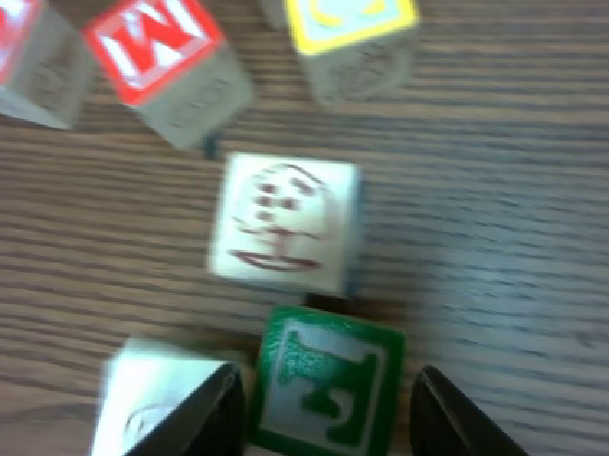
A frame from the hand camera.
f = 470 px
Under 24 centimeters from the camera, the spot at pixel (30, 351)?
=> Yes
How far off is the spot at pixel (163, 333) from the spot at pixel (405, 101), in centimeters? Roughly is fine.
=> 10 centimeters
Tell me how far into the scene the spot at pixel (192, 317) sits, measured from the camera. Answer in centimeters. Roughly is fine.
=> 14 centimeters
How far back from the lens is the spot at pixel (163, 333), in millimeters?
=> 137 millimeters
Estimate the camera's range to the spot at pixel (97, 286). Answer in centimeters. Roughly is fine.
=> 14 centimeters
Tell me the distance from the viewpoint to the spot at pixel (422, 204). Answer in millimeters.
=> 130 millimeters
